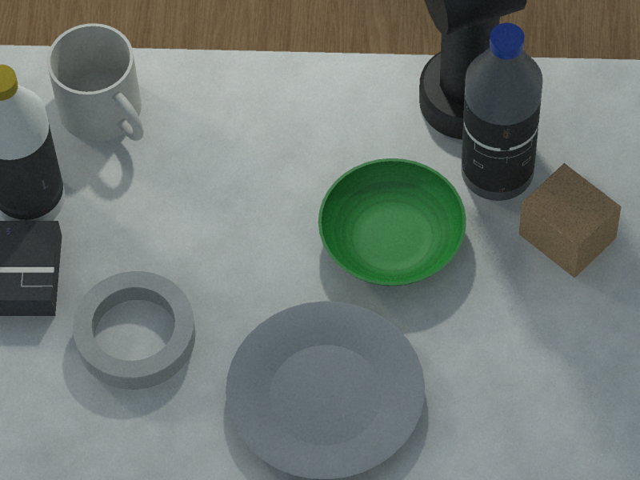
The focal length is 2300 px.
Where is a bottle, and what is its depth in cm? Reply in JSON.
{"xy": [501, 117], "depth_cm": 205.2}
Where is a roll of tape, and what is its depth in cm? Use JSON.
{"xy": [126, 292], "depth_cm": 211.7}
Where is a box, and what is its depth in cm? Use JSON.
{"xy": [569, 220], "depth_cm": 209.4}
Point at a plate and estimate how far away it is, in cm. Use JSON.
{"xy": [325, 390], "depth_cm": 207.4}
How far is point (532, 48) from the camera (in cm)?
314.1
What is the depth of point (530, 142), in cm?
211.0
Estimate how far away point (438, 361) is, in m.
2.090
